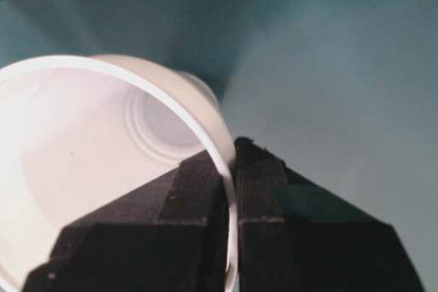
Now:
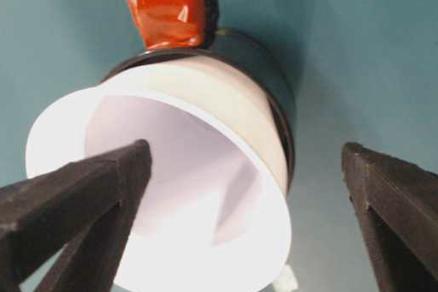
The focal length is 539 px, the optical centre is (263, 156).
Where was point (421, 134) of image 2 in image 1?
out of view
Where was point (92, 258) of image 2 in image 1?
on the gripper
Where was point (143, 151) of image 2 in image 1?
on the gripper
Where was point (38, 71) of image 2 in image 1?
out of view
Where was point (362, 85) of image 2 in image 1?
out of view
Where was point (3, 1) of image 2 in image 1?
out of view
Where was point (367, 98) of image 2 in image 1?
out of view
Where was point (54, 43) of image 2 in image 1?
out of view
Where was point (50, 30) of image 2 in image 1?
out of view
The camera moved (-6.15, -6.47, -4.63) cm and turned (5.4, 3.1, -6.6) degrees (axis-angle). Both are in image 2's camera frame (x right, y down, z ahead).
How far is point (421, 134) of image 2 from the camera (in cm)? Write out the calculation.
Same point in image 1: out of view, so can't triangulate
Depth ≈ 23.5 cm
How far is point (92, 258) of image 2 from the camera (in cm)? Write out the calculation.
Same point in image 1: it moves with the camera, so can't triangulate
Depth ≈ 9.7 cm
